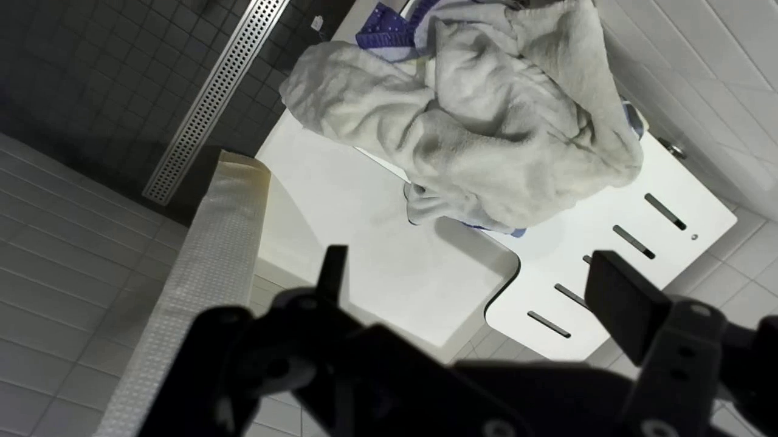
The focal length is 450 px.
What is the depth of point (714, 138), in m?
0.781
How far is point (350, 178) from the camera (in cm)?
134.8
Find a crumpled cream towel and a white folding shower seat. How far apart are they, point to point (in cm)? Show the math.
Crumpled cream towel: at (486, 134), depth: about 63.0 cm
White folding shower seat: at (541, 260), depth: about 98.2 cm
Offset in the image plane: about 29.0 cm
Depth offset = 98.2 - 63.0 = 35.2 cm
Distance = sqrt(offset in the image plane^2 + depth offset^2) = sqrt(29.0^2 + 35.2^2) = 45.6 cm
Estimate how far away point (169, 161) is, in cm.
124.8
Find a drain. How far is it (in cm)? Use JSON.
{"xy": [215, 100], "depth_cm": 120.6}
